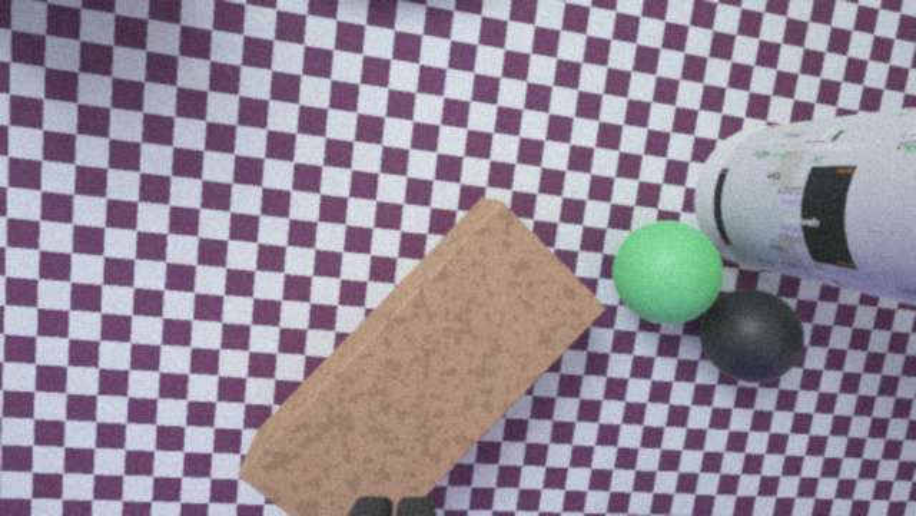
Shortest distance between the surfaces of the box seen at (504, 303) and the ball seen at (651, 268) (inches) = 0.5
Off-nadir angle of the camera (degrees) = 12
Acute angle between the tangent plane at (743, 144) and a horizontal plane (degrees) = 89
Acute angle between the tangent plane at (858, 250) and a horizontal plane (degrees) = 90
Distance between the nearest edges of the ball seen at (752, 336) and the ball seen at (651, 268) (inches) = 0.4
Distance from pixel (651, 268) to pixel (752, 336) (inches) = 2.2
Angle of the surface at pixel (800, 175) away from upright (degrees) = 0
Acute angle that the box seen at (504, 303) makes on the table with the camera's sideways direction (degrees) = 45
